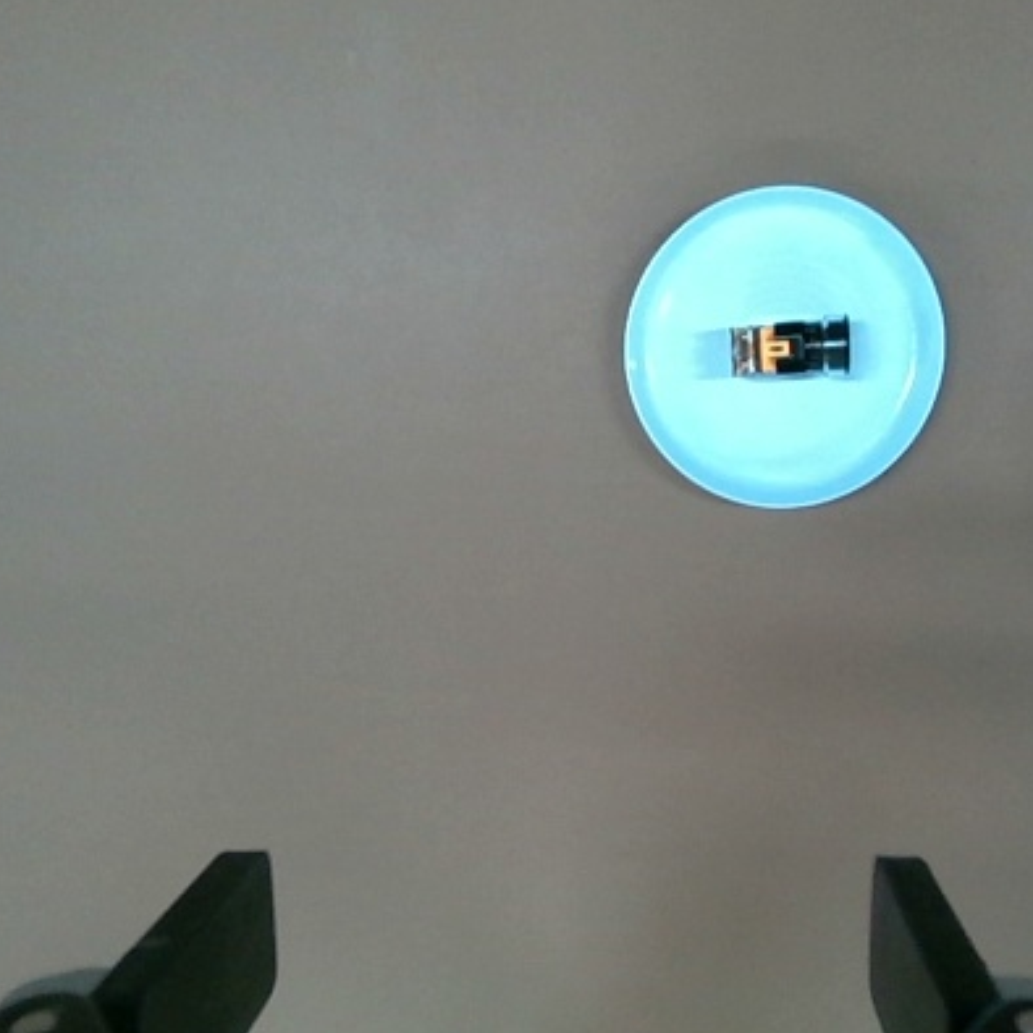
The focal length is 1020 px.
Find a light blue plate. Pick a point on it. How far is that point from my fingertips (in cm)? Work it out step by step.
Where the fingertips would meet: at (573, 911), depth: about 16.4 cm
Light blue plate: at (782, 253), depth: about 59.3 cm
Ahead = object depth - fingertip depth = 59.3 - 16.4 = 42.9 cm
Right of the fingertips: about 9.5 cm
Down from the fingertips: about -22.3 cm
Distance = sqrt(ahead^2 + right^2 + down^2) = sqrt(42.9^2 + 9.5^2 + (-22.3)^2) = 49.3 cm
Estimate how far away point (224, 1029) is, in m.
0.13
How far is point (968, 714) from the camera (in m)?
0.64
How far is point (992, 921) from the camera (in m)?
0.66
